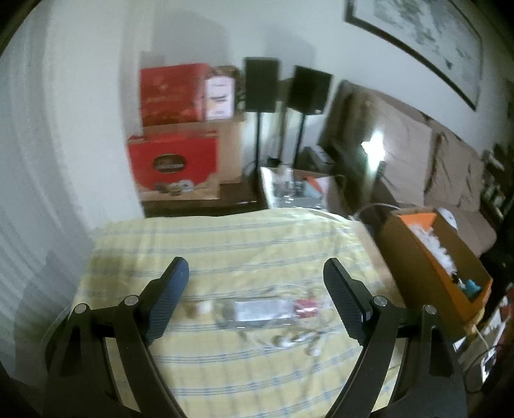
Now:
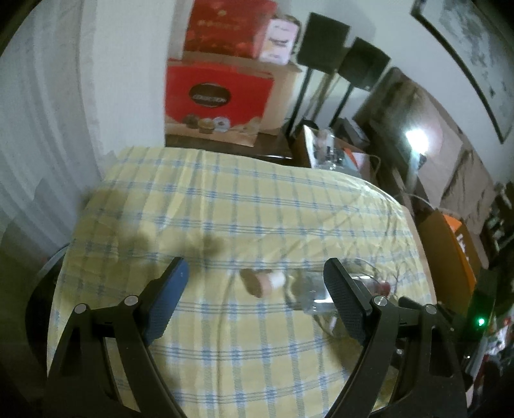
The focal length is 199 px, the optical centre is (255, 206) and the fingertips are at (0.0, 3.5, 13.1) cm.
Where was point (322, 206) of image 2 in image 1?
[252, 245]
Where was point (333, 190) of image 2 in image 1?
[266, 228]
